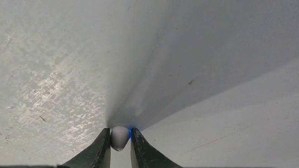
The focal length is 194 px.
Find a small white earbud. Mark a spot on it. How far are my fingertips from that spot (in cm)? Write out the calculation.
Where the fingertips would meet: at (121, 130), depth ≈ 14.9 cm
Small white earbud: at (119, 137), depth ≈ 14.2 cm
Ahead = object depth − fingertip depth = 14.2 − 14.9 = -0.7 cm
Right of the fingertips ≈ -0.1 cm
Down from the fingertips ≈ 0.4 cm
Straight-line distance = √(ahead² + right² + down²) = √((-0.7)² + (-0.1)² + 0.4²) = 0.8 cm
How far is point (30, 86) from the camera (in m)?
0.118
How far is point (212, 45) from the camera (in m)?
0.089
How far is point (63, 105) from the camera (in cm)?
13.2
